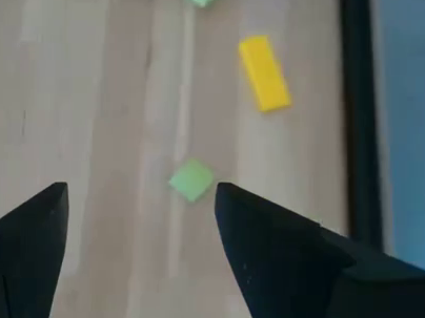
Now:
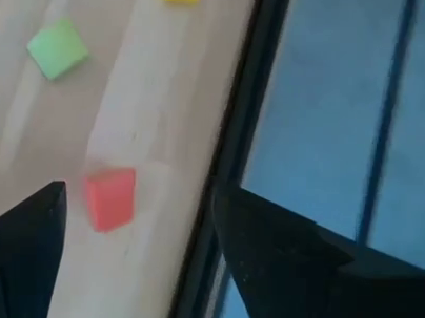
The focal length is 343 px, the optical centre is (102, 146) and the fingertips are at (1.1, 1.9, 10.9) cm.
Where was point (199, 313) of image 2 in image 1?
out of view
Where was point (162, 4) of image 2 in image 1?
[260, 115]
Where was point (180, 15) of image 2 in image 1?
[278, 119]
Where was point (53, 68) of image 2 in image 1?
[192, 194]
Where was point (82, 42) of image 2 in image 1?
[209, 171]
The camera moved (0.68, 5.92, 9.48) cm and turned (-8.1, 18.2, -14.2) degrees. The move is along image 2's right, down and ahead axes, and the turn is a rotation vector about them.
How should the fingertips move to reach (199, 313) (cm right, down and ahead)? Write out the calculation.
In image 1: out of view, so can't triangulate
Estimated depth ≈ 25.3 cm
Right of the camera ≈ 7.2 cm
Down from the camera ≈ 12.5 cm
From the fingertips = (right, down, depth) - fingertips = (7.2, 12.5, 25.3) - (1.1, 1.9, 10.9) = (6.1, 10.6, 14.4) cm
Is that point where the fingertips would close? no
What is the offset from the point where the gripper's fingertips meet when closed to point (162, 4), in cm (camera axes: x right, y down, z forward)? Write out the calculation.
In image 1: (260, 115)
Lens distortion: small
Without the rotation = (260, 115) rotated by (8.1, -18.2, 14.2) degrees = (152, 95)
Disparity in y = 95 - 4 = 91 px
Pixels from centre = 95 - 146 = -51 px
Depth = (focal length × move down - pixels from centre × move ahead) / disparity = (343 × 5.92 - (-51) × 9.48) / 91 = (2030.56 - (-483.48)) / 91 = 2514.04 / 91 = 27.6 cm
Right of the camera ≈ 4.9 cm
Down from the camera ≈ -11.6 cm
From the fingertips = (right, down, depth) - fingertips = (4.9, -11.6, 27.6) - (1.1, 1.9, 10.9) = (3.8, -13.5, 16.7) cm
Is that point where the fingertips would close? no
